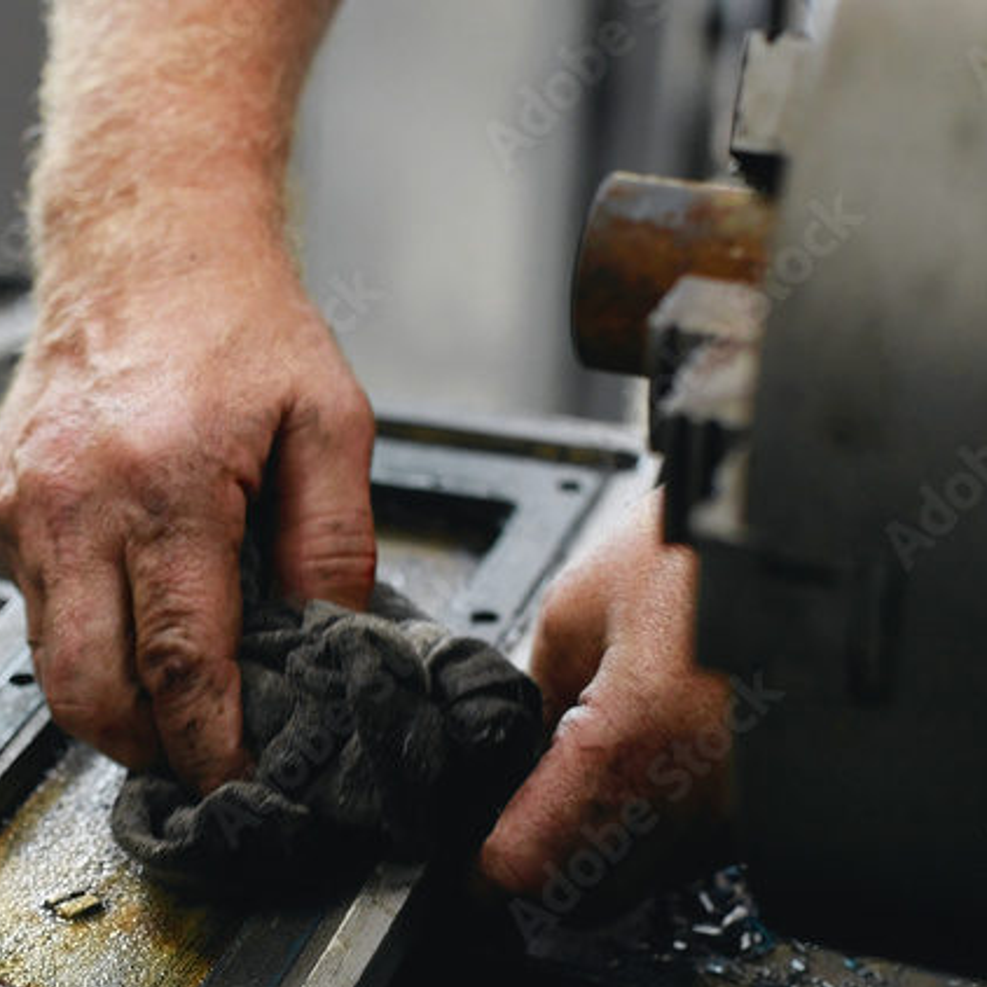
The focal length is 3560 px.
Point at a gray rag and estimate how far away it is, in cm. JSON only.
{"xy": [344, 749], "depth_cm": 105.6}
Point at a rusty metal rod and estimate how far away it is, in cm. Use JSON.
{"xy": [658, 258], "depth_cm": 96.5}
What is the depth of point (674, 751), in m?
1.06
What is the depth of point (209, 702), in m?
1.08
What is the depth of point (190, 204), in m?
1.19
